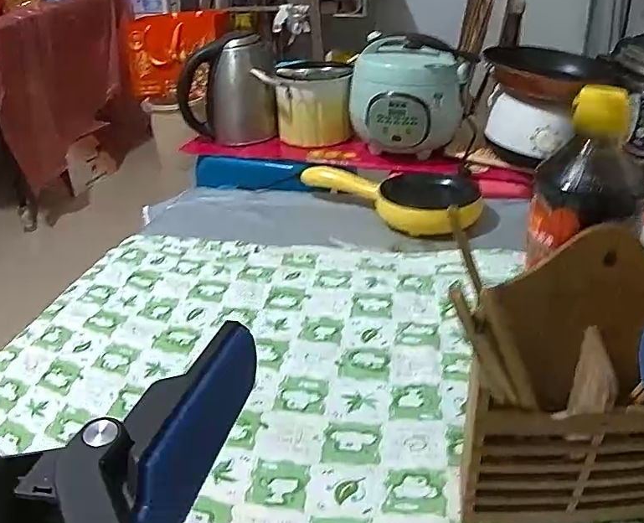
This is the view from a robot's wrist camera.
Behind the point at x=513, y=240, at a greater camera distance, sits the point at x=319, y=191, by eight inches.
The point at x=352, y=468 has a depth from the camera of fourteen inches.
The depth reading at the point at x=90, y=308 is twenty-two inches.
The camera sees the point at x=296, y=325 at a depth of twenty inches.
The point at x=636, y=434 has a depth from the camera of ten inches.
